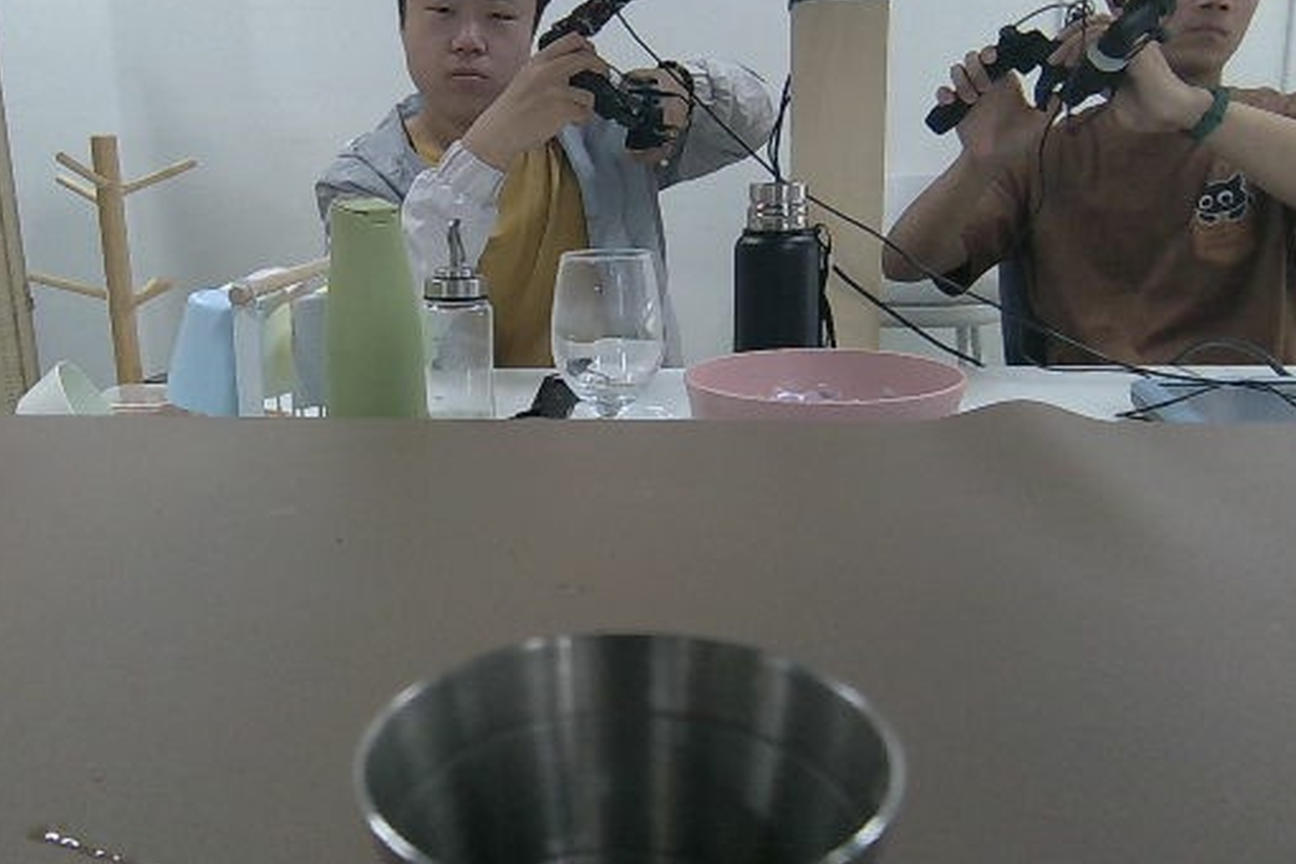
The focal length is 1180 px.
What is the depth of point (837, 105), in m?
1.212
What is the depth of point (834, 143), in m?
1.221
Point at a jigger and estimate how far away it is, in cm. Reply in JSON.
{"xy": [628, 824], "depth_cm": 12.6}
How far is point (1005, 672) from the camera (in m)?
0.370
